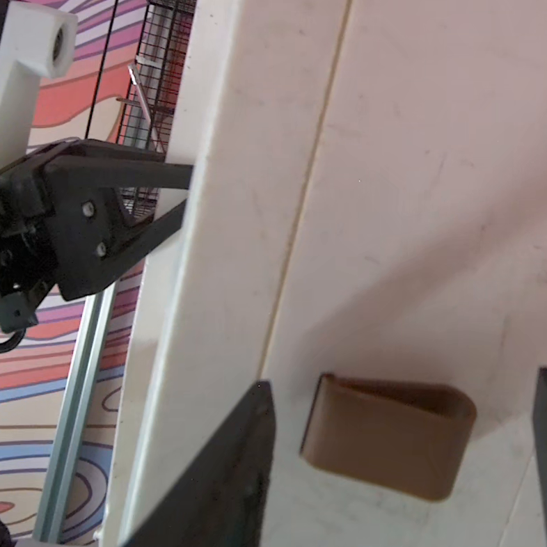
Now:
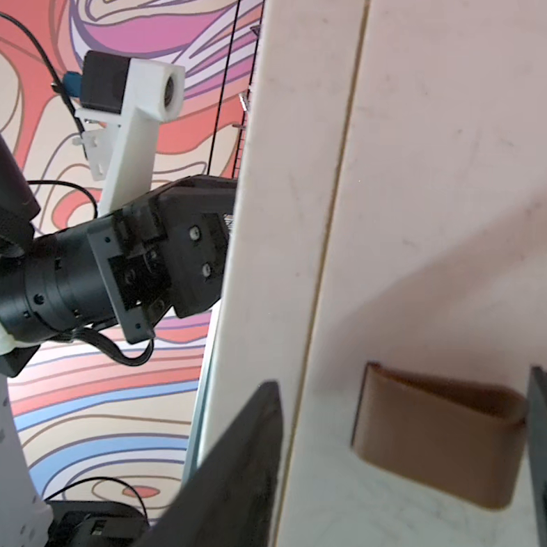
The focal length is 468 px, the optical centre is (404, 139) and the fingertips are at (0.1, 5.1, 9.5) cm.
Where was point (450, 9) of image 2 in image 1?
[424, 35]
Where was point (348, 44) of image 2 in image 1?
[323, 59]
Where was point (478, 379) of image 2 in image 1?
[424, 380]
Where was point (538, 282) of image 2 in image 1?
[485, 291]
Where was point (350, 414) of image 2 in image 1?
[301, 423]
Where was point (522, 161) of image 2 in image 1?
[481, 181]
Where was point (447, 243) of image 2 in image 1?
[406, 258]
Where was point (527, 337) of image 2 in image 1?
[471, 340]
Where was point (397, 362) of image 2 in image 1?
[351, 371]
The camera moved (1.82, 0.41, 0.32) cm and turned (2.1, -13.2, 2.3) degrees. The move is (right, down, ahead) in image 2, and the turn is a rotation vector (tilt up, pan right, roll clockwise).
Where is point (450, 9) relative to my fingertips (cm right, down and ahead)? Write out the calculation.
Same point in image 1: (424, 35)
Lens distortion: small
Corrected for the turn = (424, 35) rotated by (-2.1, 13.2, -2.3) degrees = (530, 47)
Disparity in x = 530 − 450 = 80 px
Pixels from centre = 530 − 404 = 126 px
Depth = (focal length × move right − pixels from centre × move ahead) ÷ disparity = (468 × 1.82 − 126 × 0.32) ÷ 80 = (851.76 − 40.32) ÷ 80 = 811.44 ÷ 80 = 10.1 cm
Right of the camera ≈ 1.0 cm
Down from the camera ≈ -2.6 cm
Offset = (right, down, depth) − fingertips = (1.0, -2.6, 10.1) − (0.1, 5.1, 9.5) = (0.9, -7.7, 0.6) cm
Is that point where the fingertips would close? no
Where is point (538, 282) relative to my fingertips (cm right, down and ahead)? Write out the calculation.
Same point in image 1: (485, 291)
Lens distortion: small
Corrected for the turn = (485, 291) rotated by (-2.1, 13.2, -2.3) degrees = (612, 316)
Disparity in x = 612 − 538 = 74 px
Pixels from centre = 612 − 404 = 208 px
Depth = (focal length × move right − pixels from centre × move ahead) ÷ disparity = (468 × 1.82 − 208 × 0.32) ÷ 74 = (851.76 − 66.56) ÷ 74 = 785.2 ÷ 74 = 10.6 cm
Right of the camera ≈ 3.0 cm
Down from the camera ≈ 3.0 cm
Offset = (right, down, depth) − fingertips = (3.0, 3.0, 10.6) − (0.1, 5.1, 9.5) = (2.9, -2.1, 1.1) cm
Is that point where the fingertips would close? no
